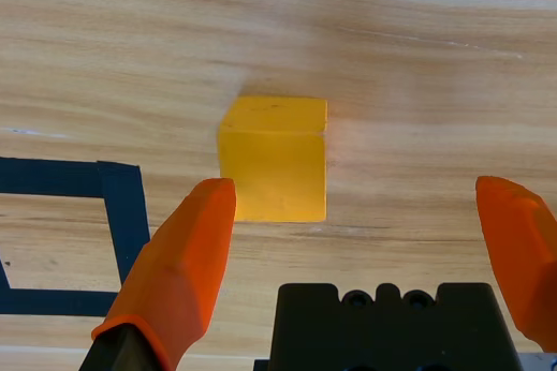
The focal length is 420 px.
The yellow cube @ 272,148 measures 0.038m across.
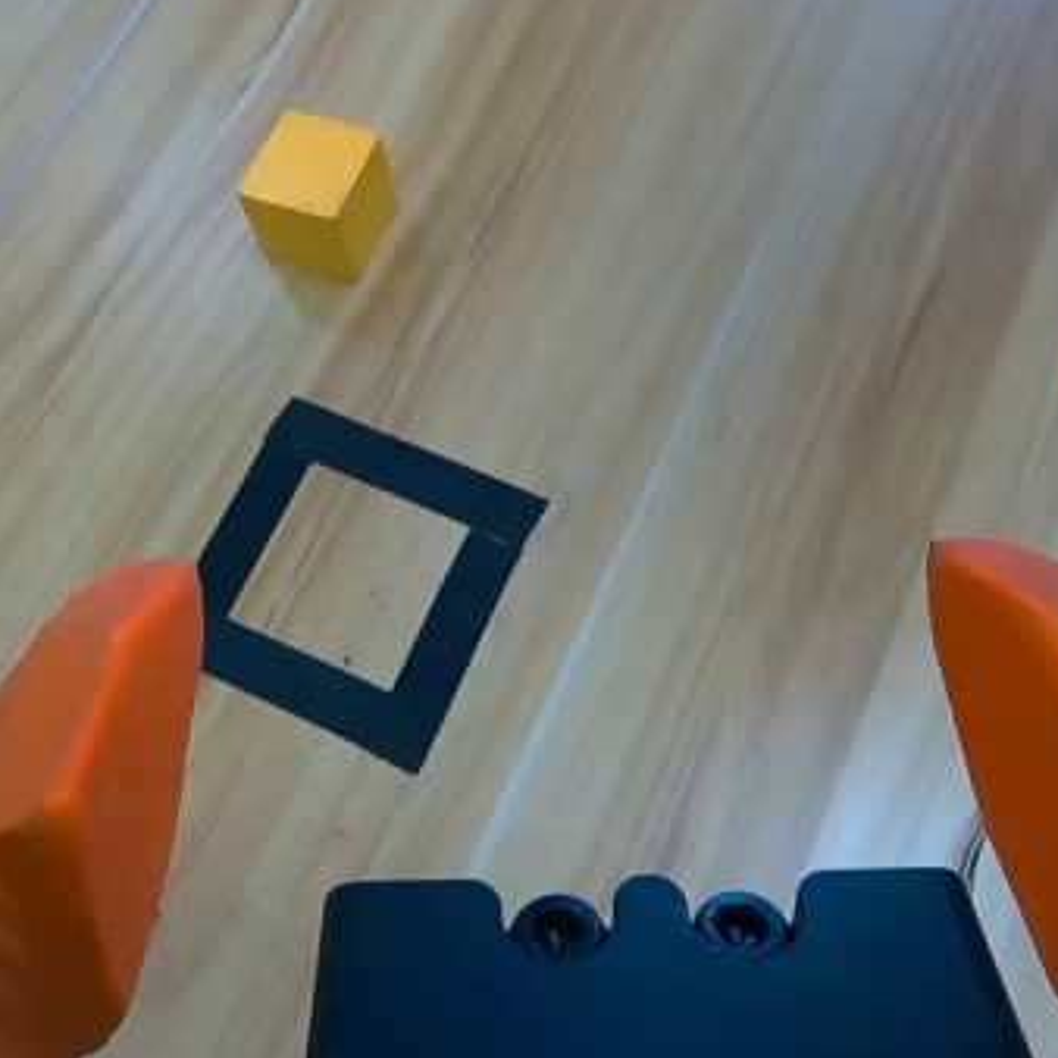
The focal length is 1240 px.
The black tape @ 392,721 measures 0.100m across.
